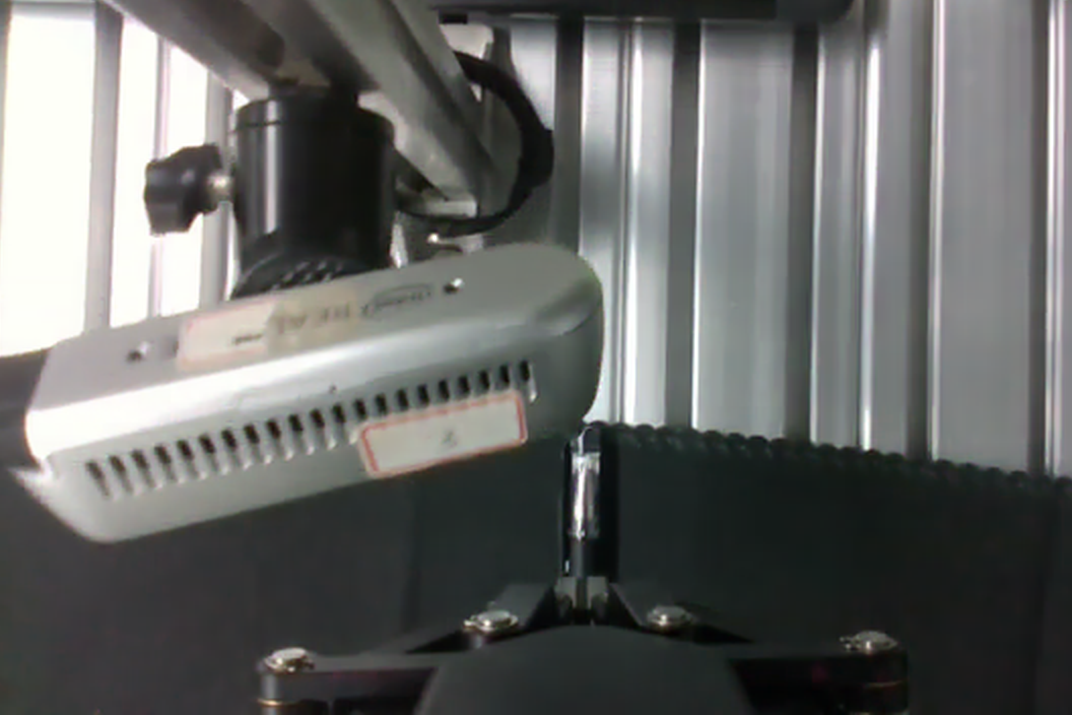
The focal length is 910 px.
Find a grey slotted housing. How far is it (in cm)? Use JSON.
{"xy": [309, 399], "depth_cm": 12.6}
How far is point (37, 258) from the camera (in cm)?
31.4
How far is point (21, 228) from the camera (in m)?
0.314
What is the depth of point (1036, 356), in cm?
30.5
